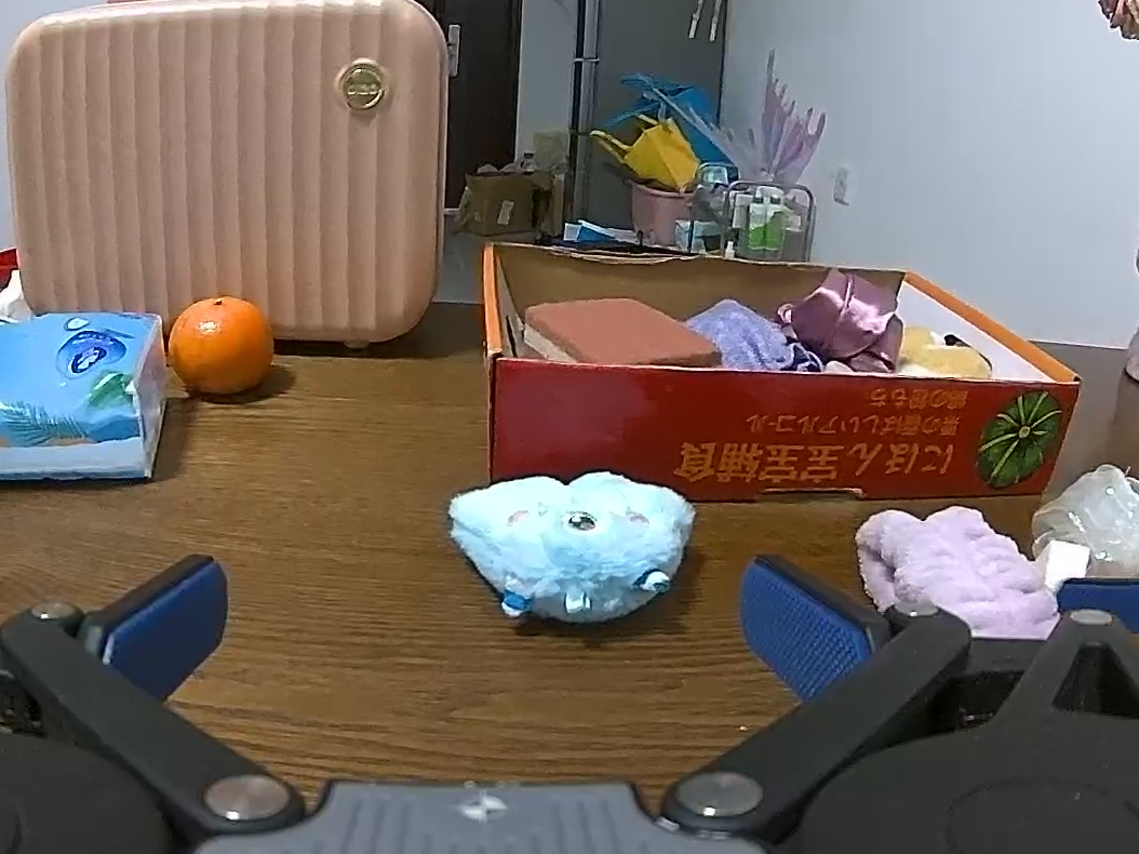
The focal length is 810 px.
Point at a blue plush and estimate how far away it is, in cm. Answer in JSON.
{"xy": [572, 543], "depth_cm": 27.5}
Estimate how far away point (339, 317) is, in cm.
51.6
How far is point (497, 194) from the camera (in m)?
4.18
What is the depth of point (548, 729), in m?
0.24
